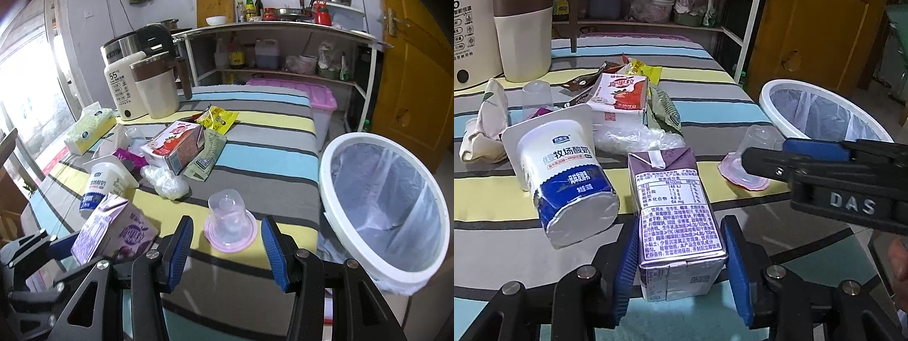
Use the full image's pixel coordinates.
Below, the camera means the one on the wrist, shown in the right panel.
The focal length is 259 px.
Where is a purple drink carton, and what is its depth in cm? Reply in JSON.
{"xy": [671, 193], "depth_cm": 11.8}
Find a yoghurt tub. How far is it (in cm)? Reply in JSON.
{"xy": [568, 172], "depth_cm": 12.5}
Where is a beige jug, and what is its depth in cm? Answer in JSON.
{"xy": [522, 29], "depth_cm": 24.5}
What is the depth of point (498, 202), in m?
0.152
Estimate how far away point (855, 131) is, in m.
0.398
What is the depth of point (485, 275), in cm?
11.0
